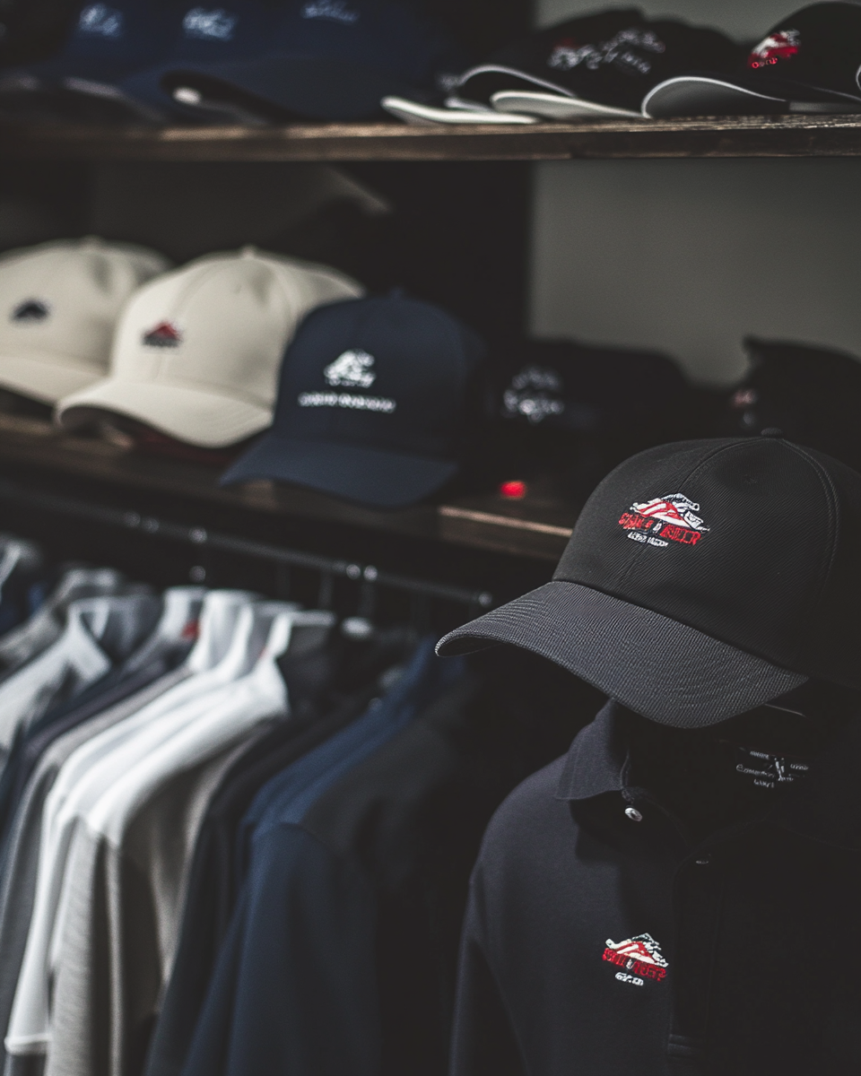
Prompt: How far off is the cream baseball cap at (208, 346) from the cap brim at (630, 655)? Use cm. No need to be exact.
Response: 51 cm

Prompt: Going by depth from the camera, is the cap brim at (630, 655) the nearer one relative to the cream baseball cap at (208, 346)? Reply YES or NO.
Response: YES

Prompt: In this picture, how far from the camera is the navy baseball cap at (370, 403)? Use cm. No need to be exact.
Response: 103 cm

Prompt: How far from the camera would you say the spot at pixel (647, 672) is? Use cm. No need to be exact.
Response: 75 cm

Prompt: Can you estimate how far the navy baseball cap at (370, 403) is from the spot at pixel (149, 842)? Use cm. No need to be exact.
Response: 33 cm

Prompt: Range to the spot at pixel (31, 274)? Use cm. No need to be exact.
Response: 127 cm

